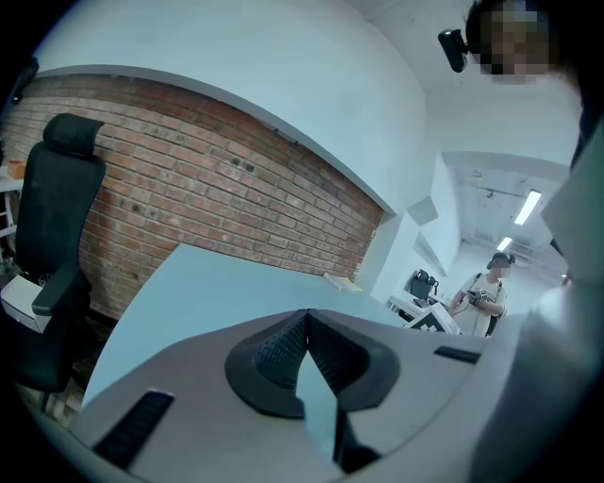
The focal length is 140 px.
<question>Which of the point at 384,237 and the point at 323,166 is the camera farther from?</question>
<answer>point at 384,237</answer>
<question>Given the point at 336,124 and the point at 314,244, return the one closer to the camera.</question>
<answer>point at 336,124</answer>
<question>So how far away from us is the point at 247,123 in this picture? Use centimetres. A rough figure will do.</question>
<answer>54</answer>
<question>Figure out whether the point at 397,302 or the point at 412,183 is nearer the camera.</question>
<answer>point at 412,183</answer>
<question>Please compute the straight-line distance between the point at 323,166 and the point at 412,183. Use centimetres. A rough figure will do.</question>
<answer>80</answer>
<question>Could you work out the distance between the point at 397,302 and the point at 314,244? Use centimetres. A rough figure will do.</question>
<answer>111</answer>
